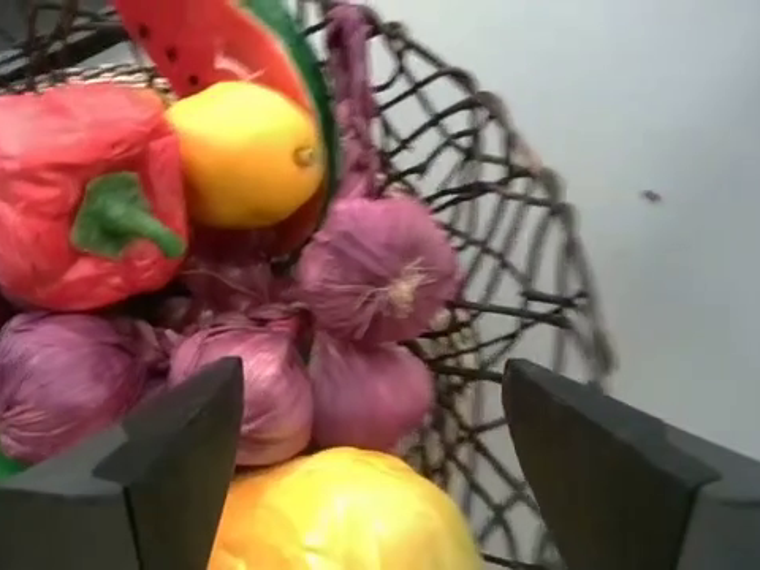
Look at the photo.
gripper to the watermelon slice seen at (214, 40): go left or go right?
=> Left.
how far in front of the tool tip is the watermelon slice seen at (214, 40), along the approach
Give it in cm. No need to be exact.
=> 13 cm.
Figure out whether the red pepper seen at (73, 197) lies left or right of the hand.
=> Left.
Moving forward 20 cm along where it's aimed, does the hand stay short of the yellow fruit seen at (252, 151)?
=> Nope.
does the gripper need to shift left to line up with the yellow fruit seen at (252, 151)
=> Yep.
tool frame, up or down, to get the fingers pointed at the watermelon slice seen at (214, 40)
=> Up.
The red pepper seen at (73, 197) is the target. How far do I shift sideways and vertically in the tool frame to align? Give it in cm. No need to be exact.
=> 9 cm to the left, 3 cm up.
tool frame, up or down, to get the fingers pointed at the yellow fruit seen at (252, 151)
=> Up.
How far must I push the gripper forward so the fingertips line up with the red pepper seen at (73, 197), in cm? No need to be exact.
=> 5 cm.
